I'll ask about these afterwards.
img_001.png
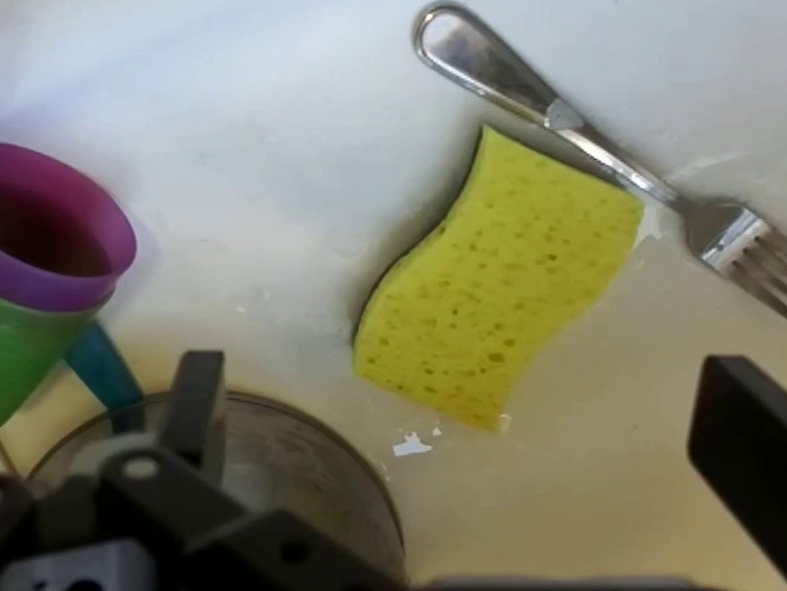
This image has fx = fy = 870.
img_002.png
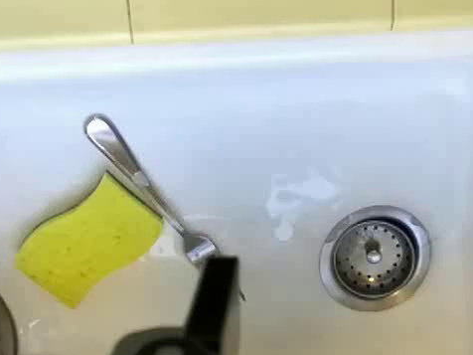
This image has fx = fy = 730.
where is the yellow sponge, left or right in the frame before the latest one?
Right
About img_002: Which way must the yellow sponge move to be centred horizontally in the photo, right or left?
Right
